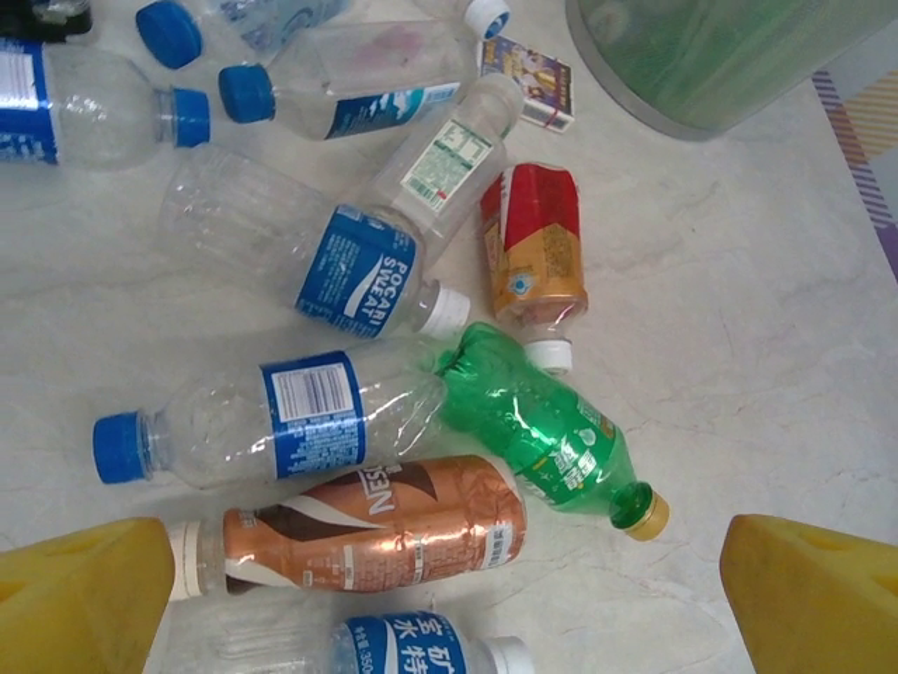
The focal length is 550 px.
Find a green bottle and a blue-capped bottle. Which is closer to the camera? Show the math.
Green bottle: pixel (531, 420), depth ≈ 29.2 cm
Blue-capped bottle: pixel (79, 106), depth ≈ 25.5 cm
Depths: 25.5 < 29.2
Closer to the camera: blue-capped bottle
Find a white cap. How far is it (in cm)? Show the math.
Location: (451, 312)
Edges: (437, 338), (458, 292)
Apparent size = √((458 - 437)² + (338 - 292)²) = 51 px
Physical size ≈ 2.8 cm
Distance = focal length · physical size / apparent size = 550 · 2.8 / 51 = 30.2 cm
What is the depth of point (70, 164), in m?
0.28
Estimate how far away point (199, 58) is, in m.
0.32
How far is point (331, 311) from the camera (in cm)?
28.1
